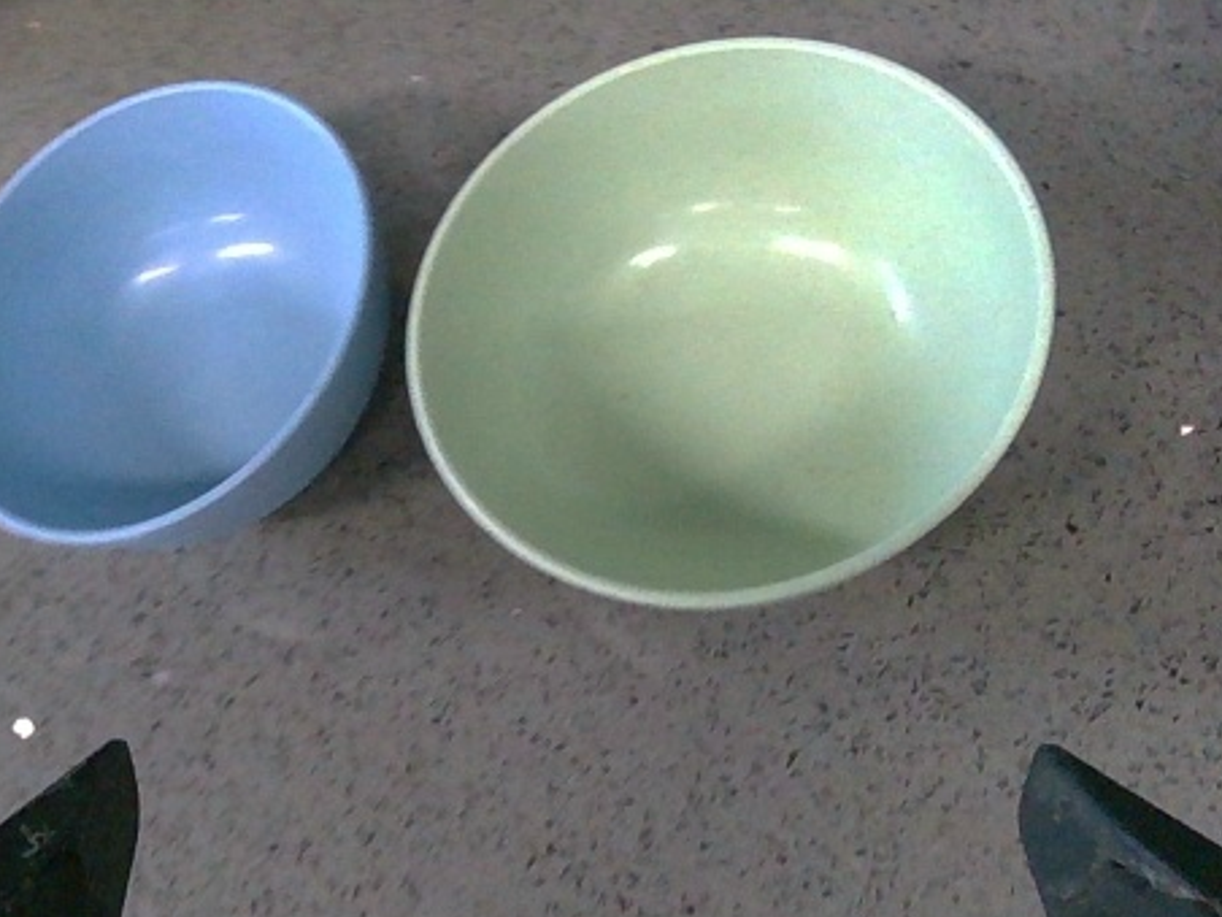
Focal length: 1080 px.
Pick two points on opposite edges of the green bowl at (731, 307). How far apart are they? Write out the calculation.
Real size ≈ 13.1 cm
Opposite edges: (409, 323), (1050, 323)
Apparent size = 1050 - 409 = 641 px
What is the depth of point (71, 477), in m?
0.30
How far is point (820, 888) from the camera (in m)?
0.24
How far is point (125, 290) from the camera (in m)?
0.33
